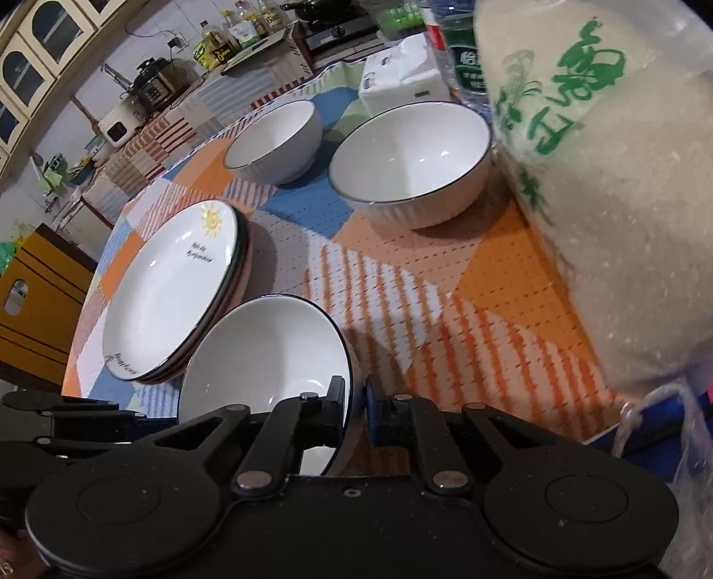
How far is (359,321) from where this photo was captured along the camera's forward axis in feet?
0.738

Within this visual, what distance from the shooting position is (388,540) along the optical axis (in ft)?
0.144

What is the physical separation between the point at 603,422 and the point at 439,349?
0.108 m

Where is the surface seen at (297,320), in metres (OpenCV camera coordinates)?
(-0.028, 0.006, 0.173)

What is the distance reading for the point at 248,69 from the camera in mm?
986

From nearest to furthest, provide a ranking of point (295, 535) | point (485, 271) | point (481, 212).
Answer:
point (295, 535) < point (485, 271) < point (481, 212)

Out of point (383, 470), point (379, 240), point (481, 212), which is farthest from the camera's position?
point (379, 240)

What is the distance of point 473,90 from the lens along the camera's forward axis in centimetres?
20.3

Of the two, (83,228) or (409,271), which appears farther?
(83,228)

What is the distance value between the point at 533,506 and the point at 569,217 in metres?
0.100

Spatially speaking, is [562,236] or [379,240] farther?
[379,240]

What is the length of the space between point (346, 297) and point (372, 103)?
229mm

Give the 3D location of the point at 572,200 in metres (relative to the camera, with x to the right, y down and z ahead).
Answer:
(0.076, -0.038, 0.092)

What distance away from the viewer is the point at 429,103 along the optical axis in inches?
8.59

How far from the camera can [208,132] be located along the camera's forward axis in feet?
3.906

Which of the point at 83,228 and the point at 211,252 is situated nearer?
the point at 211,252

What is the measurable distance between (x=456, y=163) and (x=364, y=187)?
7.1cm

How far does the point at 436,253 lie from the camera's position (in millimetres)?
224

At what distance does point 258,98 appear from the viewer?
110.3cm

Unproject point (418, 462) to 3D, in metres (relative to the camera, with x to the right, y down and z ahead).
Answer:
(0.015, 0.034, 0.067)

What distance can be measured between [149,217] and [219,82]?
878 mm

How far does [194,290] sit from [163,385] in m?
0.100

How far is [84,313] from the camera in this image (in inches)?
19.33
